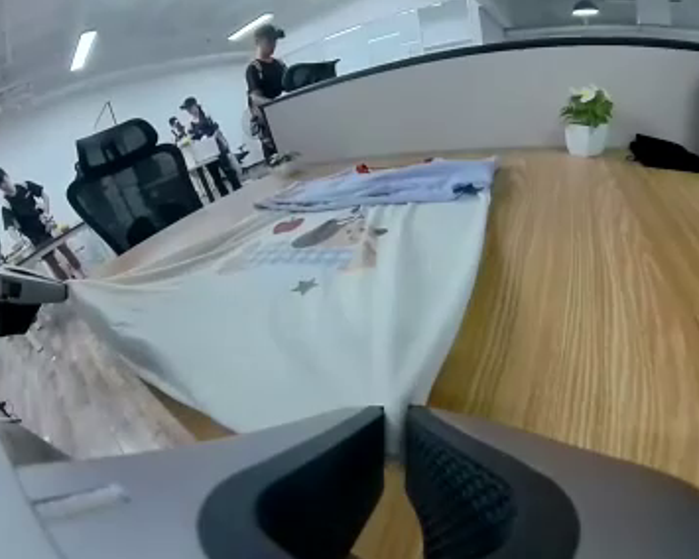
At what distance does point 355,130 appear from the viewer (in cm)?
86.8

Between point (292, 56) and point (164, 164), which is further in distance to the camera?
point (292, 56)

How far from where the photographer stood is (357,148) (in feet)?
2.96

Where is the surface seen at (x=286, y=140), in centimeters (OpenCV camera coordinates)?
(-24.4, -50.8, 104.4)

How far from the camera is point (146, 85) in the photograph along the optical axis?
14.364 ft

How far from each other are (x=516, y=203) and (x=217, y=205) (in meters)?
0.78

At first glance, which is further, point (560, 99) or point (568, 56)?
point (560, 99)

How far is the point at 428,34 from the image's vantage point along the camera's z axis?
13.153 feet

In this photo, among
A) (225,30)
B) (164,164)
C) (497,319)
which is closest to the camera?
(497,319)

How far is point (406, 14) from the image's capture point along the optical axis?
3.88m

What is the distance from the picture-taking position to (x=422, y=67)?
64.7 cm

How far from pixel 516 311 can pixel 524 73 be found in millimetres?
644

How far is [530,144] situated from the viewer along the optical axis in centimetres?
60.7

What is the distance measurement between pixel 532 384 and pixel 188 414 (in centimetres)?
23.9

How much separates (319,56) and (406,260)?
6480 millimetres

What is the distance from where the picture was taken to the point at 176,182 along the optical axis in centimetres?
122.4

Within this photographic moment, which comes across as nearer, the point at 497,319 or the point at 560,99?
the point at 497,319

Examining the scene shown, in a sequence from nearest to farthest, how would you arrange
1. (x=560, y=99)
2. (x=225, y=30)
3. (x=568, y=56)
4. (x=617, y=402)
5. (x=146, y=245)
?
(x=617, y=402), (x=568, y=56), (x=560, y=99), (x=146, y=245), (x=225, y=30)

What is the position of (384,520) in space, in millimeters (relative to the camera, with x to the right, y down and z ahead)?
(15, 131, 138)

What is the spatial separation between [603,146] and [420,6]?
17.566 ft

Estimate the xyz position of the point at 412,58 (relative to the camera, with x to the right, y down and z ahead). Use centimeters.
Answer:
(14.5, -57.3, 64.4)

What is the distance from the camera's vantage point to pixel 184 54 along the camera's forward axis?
4606 millimetres

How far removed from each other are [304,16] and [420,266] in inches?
265.02
